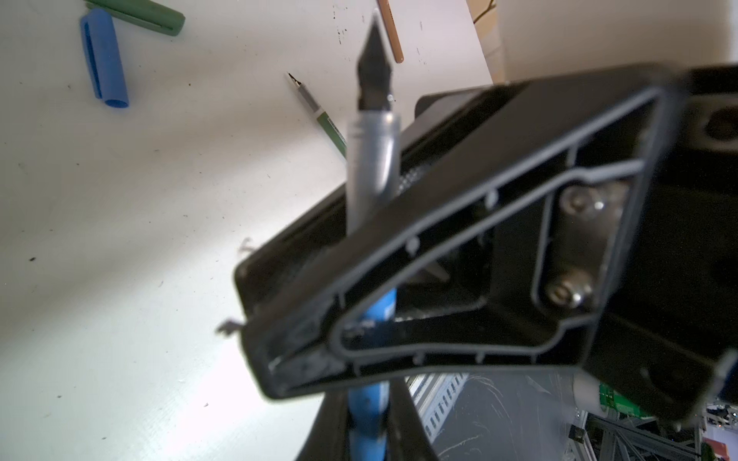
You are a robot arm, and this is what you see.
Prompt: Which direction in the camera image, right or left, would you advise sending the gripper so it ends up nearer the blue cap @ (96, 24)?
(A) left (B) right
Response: (A) left

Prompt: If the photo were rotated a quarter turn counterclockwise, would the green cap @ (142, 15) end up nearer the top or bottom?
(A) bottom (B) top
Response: (A) bottom

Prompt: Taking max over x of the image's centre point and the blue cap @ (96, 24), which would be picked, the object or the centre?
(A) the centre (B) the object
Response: (A) the centre

